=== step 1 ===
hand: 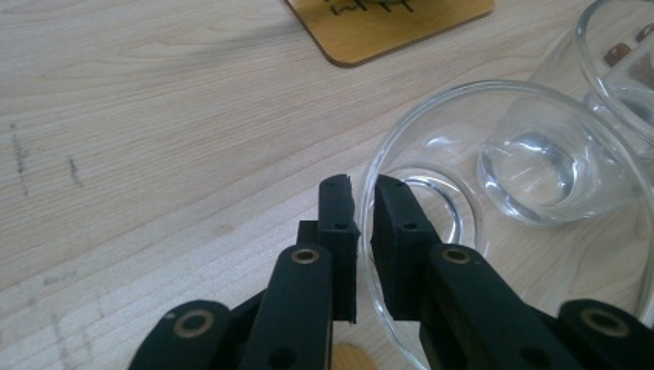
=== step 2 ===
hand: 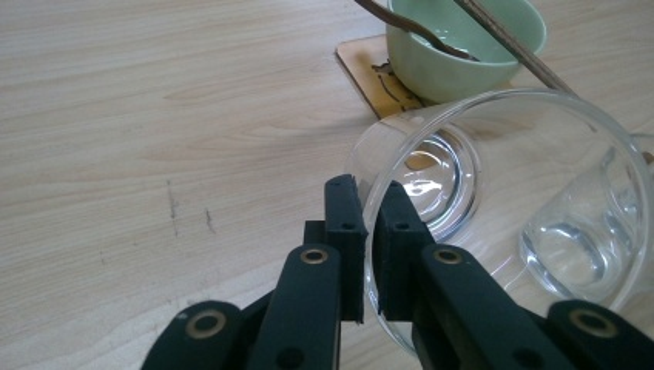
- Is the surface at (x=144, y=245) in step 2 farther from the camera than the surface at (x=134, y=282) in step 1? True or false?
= true
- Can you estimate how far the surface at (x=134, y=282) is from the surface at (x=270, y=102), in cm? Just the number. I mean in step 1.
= 11.2
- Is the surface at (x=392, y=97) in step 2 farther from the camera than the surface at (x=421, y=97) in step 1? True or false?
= true
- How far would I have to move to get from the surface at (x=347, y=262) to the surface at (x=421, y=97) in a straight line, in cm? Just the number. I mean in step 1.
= 15.1
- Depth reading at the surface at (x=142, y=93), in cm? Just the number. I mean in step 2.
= 26.8
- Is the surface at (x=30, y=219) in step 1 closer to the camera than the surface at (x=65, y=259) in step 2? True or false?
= true
